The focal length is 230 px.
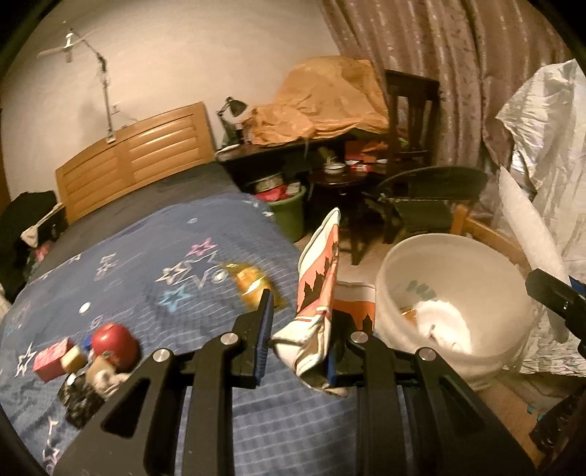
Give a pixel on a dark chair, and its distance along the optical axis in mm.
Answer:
[428,197], 734 mm

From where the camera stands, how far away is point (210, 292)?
0.342 metres

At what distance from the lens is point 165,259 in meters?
0.473

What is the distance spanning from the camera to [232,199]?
76.2 cm

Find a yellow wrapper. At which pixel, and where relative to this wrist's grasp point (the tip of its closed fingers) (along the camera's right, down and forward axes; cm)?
(253,282), offset (-5.7, 2.0, 17.1)

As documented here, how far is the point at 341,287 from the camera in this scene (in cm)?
13.5

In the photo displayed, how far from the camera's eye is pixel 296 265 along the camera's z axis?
391 millimetres

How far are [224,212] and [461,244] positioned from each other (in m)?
0.621

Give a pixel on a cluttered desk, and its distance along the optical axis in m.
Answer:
(311, 143), 1.260 m

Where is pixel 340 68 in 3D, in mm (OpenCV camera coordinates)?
(311, -1181, 1172)

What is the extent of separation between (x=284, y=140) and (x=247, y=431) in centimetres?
137.2

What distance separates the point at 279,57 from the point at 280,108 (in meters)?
0.677

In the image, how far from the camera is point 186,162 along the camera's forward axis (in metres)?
1.568

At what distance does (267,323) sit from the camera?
94mm

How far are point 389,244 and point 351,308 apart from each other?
1.275m

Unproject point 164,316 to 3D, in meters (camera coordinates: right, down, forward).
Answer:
(-0.212, 0.121, 0.306)

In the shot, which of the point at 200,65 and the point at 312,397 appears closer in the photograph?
the point at 312,397

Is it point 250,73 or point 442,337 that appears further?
point 250,73

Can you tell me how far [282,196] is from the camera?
50.64 inches

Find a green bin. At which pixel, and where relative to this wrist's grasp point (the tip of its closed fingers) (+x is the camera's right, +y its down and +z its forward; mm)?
(289, 212), offset (-34, -208, 1180)

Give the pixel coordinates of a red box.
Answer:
(49, 359)

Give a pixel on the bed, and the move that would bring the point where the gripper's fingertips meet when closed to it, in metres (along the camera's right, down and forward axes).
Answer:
(146, 256), offset (-0.402, 0.004, 0.381)

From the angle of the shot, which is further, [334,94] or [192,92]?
[192,92]
